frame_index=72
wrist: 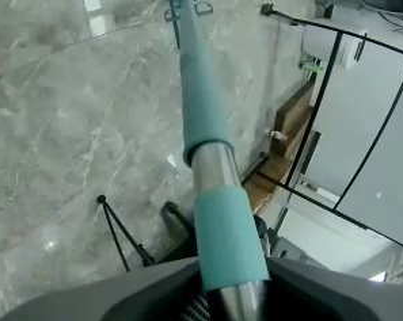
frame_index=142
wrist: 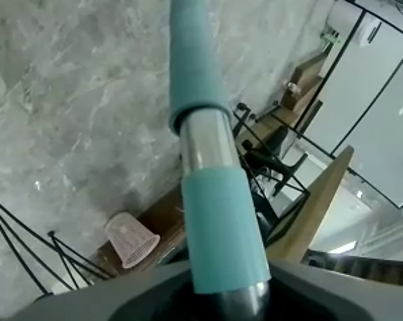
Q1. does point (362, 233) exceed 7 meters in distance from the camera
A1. nope

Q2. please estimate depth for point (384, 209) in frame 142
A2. 3.01 meters

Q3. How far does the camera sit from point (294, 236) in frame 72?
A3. 4.30 meters

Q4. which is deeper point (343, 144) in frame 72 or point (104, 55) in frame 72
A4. point (343, 144) in frame 72

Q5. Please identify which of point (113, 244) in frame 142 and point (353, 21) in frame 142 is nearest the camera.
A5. point (113, 244) in frame 142

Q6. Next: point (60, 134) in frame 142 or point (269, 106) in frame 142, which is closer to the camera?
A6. point (60, 134) in frame 142

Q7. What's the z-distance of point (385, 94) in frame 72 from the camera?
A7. 1.68 meters

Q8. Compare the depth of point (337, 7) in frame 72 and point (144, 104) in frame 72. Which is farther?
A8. point (337, 7) in frame 72

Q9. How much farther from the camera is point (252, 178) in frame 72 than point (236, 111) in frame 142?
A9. 0.34 meters

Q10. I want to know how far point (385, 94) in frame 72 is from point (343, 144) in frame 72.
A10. 0.86 meters

